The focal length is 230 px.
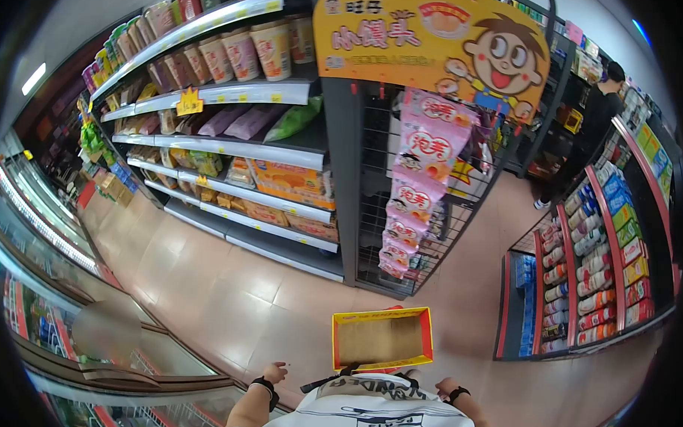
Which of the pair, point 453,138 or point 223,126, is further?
point 223,126

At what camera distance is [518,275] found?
1080 mm

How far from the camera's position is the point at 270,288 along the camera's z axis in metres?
1.408

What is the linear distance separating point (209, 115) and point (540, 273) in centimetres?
163.7

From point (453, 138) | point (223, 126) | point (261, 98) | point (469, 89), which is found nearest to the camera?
point (469, 89)

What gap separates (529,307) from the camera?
94.3 cm

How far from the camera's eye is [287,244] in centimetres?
134.5

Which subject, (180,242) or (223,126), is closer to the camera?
(223,126)

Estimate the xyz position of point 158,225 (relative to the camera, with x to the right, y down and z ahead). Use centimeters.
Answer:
(-178.7, 12.4, 170.6)

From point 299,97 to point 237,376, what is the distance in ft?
4.813

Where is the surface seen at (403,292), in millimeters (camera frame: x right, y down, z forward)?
(350, 442, 1207)

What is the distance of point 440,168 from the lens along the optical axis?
377mm

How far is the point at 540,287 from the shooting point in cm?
79.1

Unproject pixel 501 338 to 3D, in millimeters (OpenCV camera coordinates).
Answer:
(954, 744, 958)

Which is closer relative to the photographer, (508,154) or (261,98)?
(261,98)

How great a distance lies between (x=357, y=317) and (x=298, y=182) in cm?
49.9

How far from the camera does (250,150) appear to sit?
0.599 meters

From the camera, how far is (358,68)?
29.9 cm

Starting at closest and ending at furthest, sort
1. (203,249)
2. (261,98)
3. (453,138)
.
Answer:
(453,138) → (261,98) → (203,249)

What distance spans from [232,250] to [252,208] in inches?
29.97

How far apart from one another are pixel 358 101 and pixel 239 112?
1.503 feet

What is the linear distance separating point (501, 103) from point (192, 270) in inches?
77.01

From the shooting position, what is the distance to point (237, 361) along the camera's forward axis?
1090mm
